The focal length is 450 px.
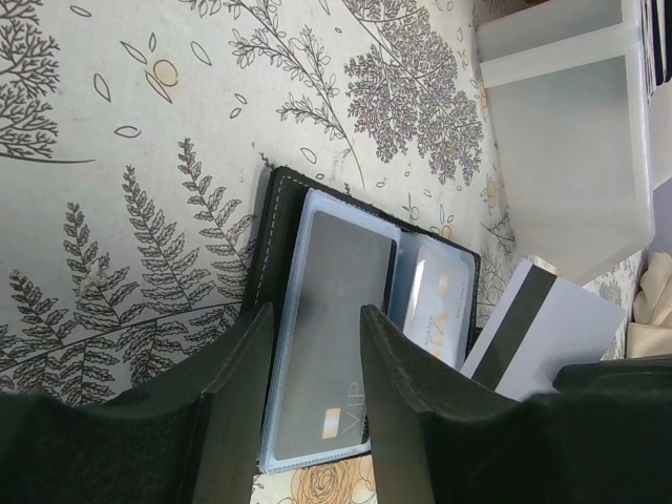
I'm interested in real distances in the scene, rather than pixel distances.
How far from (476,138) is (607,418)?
0.251 meters

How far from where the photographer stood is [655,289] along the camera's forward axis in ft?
1.935

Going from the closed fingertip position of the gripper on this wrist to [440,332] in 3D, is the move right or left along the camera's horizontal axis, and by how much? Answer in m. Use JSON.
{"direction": "right", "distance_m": 0.056}

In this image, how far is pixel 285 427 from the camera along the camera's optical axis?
15.0 centimetres

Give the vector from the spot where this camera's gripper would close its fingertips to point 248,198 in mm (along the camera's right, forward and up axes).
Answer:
(-23, 0, 38)

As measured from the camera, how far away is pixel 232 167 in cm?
14.4

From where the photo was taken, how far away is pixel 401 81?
0.688 feet

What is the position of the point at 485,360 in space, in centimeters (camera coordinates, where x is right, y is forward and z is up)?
(7.3, 22.2, -5.3)

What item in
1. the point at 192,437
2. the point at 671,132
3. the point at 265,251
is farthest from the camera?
the point at 671,132

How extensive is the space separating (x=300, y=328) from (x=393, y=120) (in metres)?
0.107

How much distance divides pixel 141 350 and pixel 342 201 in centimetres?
8.6

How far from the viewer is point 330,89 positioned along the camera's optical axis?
17.6cm

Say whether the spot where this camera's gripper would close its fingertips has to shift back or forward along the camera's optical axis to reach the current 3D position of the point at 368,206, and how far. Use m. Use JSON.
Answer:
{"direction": "forward", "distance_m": 0.040}

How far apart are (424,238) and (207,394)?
143mm

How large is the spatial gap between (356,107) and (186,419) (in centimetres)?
15.4

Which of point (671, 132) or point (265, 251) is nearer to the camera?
point (265, 251)

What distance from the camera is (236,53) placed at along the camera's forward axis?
144 millimetres

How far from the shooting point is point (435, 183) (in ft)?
0.766

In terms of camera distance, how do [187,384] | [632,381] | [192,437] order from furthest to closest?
1. [632,381]
2. [187,384]
3. [192,437]

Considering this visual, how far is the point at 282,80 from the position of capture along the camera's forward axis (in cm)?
15.8

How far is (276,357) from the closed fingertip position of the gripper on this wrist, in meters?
0.020

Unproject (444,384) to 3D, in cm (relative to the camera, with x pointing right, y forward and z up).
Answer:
(2.0, 8.2, -2.4)

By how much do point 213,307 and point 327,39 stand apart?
0.111 m

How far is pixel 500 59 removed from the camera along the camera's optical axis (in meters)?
0.249

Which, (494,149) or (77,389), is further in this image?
(494,149)

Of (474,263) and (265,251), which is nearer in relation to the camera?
(265,251)

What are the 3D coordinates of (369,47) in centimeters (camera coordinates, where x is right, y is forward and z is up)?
(1.4, 19.2, 8.7)
